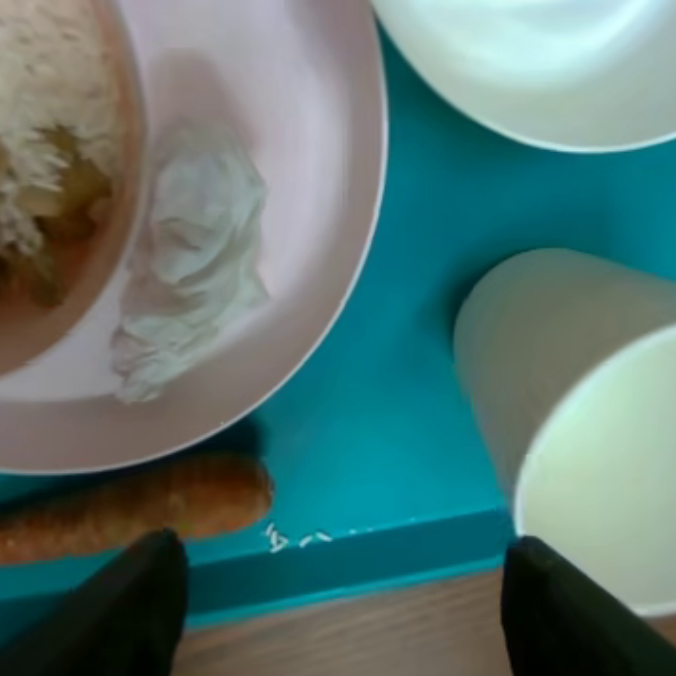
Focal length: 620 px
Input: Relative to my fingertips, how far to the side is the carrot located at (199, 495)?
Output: Left 4.4 cm
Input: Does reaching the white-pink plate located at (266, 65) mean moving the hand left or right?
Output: Left
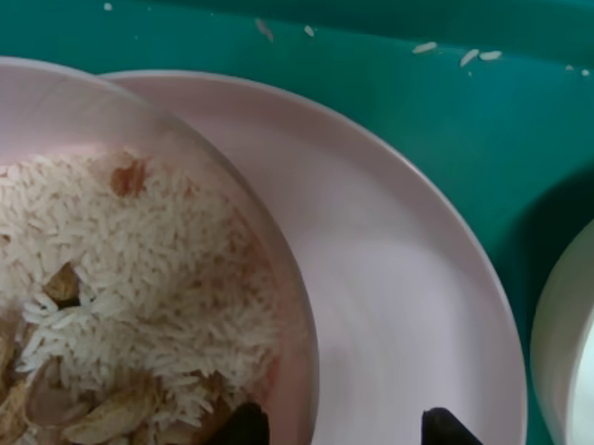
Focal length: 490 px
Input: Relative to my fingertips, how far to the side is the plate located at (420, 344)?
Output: Right 2.4 cm
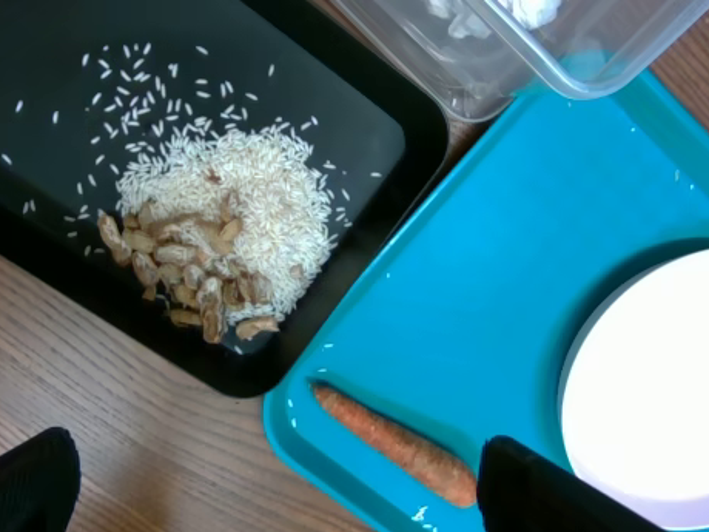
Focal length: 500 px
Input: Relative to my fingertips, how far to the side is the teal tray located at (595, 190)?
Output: Right 18.8 cm
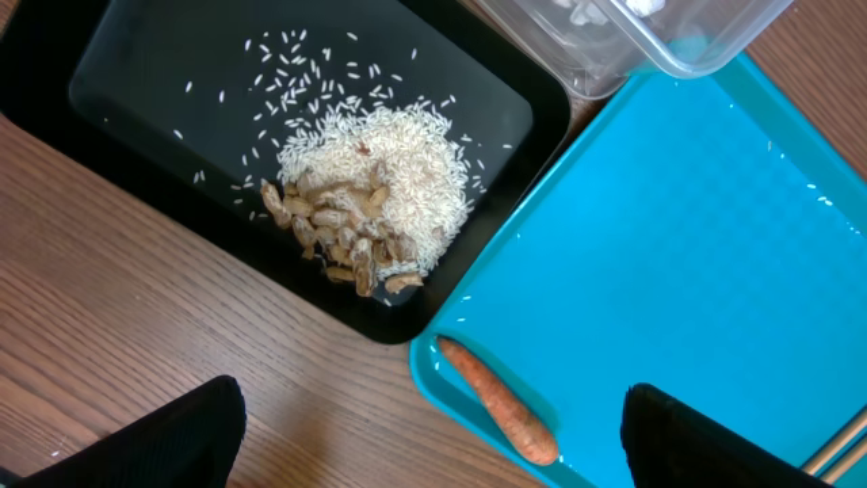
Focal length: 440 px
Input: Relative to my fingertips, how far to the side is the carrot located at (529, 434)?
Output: Right 6.6 cm
